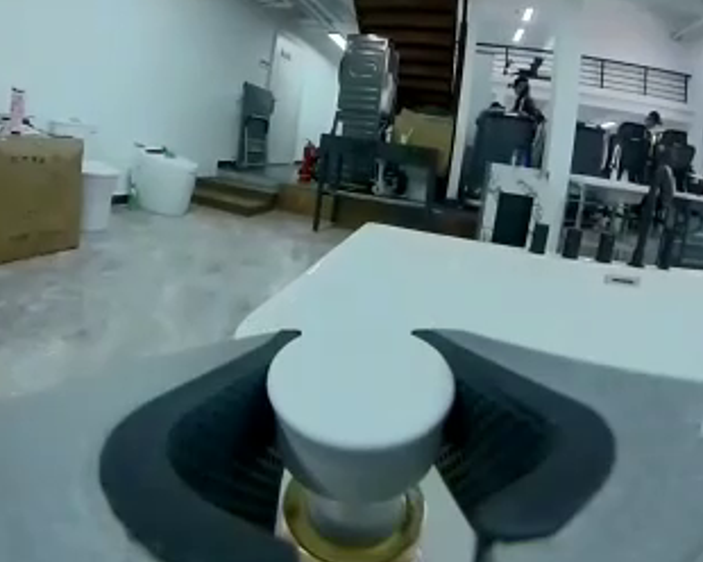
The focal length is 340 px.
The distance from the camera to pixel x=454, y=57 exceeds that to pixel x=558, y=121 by 1.12 m.
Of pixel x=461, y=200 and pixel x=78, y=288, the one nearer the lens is pixel x=78, y=288.
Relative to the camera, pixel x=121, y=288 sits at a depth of 1.52 m.
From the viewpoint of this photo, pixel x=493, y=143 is 3.00 m away.
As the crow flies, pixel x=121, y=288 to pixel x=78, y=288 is 0.20 m.
